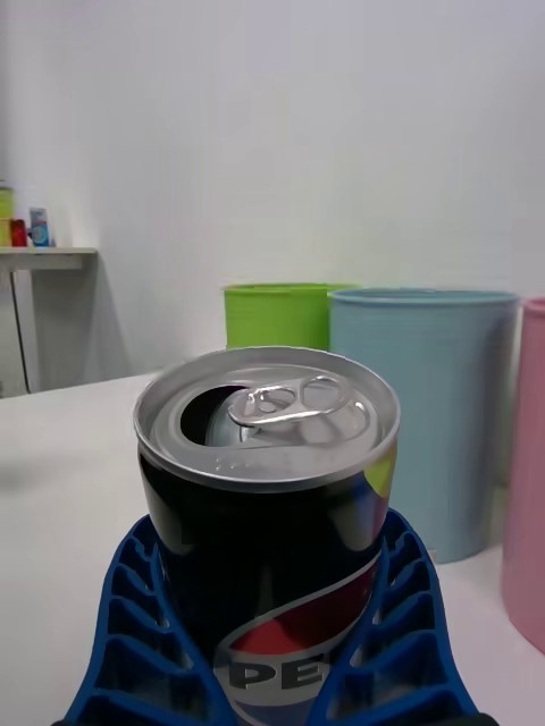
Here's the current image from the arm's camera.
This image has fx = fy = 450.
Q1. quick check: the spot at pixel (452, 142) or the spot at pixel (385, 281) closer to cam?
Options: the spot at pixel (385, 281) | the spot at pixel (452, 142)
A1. the spot at pixel (452, 142)

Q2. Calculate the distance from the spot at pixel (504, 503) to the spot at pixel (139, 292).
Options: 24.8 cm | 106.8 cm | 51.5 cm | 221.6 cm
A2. 106.8 cm

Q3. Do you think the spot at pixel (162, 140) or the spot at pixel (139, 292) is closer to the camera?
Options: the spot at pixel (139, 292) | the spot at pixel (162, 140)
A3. the spot at pixel (162, 140)

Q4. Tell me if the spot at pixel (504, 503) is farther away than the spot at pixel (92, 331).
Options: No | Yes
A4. No

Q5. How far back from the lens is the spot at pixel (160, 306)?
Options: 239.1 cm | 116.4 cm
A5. 116.4 cm

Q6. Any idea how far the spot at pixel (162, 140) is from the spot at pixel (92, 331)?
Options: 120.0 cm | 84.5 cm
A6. 84.5 cm

